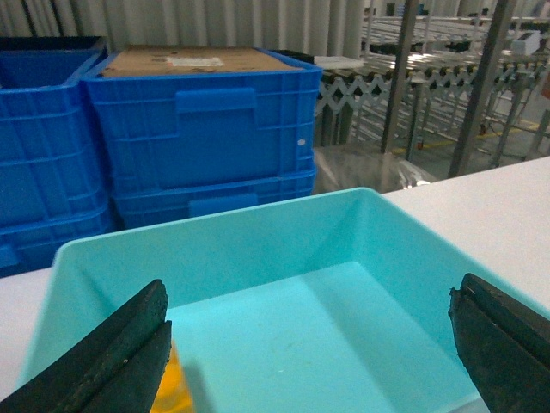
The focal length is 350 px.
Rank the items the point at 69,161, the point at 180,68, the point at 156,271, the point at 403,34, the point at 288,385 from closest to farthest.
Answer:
the point at 288,385, the point at 156,271, the point at 69,161, the point at 180,68, the point at 403,34

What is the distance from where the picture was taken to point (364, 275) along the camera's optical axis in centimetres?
41.4

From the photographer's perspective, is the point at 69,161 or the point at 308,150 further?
the point at 308,150

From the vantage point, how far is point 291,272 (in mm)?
410

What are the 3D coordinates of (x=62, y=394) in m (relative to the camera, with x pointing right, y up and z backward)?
(-0.038, -0.031, -0.060)

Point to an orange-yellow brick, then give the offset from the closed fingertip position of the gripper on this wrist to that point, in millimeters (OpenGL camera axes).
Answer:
(176,388), offset (-78, -92, -127)

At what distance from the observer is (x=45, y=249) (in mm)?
440

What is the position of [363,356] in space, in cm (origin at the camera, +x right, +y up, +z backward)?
(7.4, -13.0, -31.6)

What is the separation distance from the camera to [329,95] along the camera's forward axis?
1407 millimetres

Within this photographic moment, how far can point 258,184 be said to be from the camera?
21.49 inches

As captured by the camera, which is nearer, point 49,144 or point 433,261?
point 433,261

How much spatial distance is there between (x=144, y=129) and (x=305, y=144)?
23.9cm

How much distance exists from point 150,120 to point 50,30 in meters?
1.35

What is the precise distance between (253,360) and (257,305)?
0.07 m

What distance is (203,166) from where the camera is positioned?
0.51 metres

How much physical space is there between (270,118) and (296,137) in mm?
53

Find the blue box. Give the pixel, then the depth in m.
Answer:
(215, 142), 0.497 m

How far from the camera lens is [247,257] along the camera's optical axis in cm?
37.9

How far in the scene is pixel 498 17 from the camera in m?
0.89
